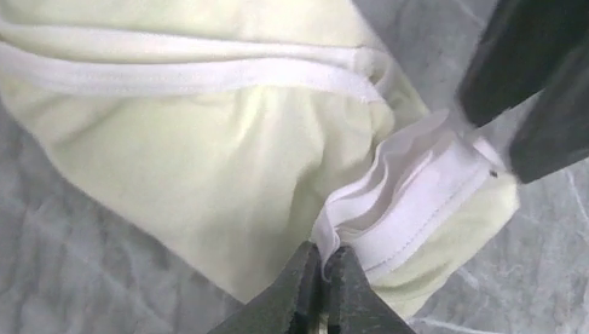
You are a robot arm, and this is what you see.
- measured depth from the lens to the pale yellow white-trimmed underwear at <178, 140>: 147 millimeters
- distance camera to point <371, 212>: 147 millimeters
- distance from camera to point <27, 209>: 147 millimeters
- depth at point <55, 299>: 146 millimeters
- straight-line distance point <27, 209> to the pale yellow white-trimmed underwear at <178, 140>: 44 millimeters
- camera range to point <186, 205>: 147 millimeters
